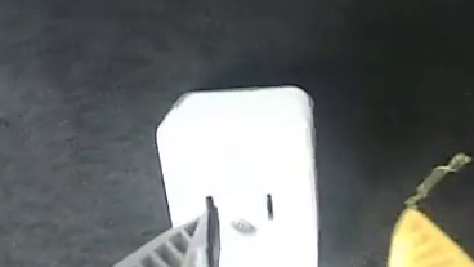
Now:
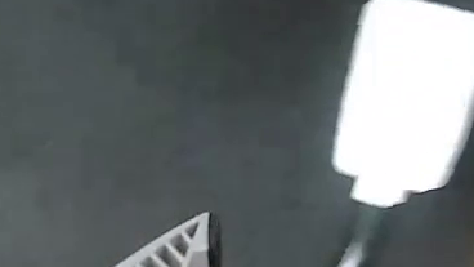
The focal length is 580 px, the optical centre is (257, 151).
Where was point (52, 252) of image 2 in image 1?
out of view
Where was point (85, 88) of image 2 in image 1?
out of view
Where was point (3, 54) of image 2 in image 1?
out of view
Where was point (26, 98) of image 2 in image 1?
out of view
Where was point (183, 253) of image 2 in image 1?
on the gripper
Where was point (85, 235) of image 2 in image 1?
out of view
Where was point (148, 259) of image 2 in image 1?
on the gripper
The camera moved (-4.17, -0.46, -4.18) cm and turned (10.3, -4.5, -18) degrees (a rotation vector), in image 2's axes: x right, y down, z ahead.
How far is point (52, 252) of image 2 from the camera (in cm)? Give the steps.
Same point in image 1: out of view, so can't triangulate
Estimated depth: about 24.1 cm
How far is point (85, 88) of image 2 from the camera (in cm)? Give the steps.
Same point in image 1: out of view, so can't triangulate
Estimated depth: about 23.2 cm
